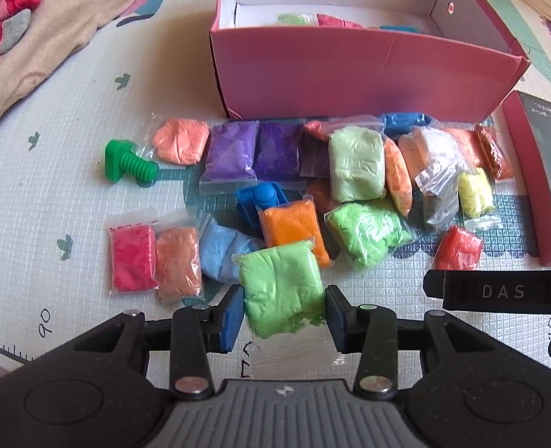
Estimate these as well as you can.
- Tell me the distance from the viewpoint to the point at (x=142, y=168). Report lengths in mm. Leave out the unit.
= 255
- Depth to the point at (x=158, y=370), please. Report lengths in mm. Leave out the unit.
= 214
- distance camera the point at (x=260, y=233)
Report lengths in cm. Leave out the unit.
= 25.0
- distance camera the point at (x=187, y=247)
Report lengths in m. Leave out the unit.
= 0.228
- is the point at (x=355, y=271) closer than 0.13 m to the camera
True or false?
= false
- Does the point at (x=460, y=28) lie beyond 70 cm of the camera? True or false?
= false
